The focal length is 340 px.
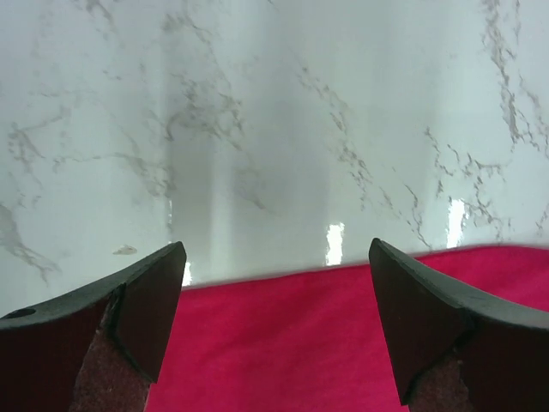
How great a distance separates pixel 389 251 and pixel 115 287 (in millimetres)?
93

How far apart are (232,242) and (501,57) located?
0.18m

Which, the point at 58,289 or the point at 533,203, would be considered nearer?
the point at 58,289

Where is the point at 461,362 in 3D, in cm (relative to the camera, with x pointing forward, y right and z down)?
(7.4, 4.1, 3.5)

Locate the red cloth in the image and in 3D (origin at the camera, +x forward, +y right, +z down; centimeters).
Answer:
(274, 344), at (19.7, -0.2, 8.1)

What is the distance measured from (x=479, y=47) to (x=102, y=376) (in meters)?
0.22

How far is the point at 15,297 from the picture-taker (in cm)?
17.7

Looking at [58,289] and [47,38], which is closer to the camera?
[47,38]

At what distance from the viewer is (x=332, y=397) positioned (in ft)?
0.69

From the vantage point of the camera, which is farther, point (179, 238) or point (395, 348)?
point (179, 238)

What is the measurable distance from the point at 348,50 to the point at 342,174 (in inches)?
2.50

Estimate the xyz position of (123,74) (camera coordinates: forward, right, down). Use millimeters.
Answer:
(161, -75, -64)

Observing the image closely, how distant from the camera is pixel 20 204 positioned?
0.17m

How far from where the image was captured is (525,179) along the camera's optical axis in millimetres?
195

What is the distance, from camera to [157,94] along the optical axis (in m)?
0.16

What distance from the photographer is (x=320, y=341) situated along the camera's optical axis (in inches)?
7.90

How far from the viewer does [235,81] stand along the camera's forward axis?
16.7 centimetres

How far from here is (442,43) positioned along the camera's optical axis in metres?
0.17
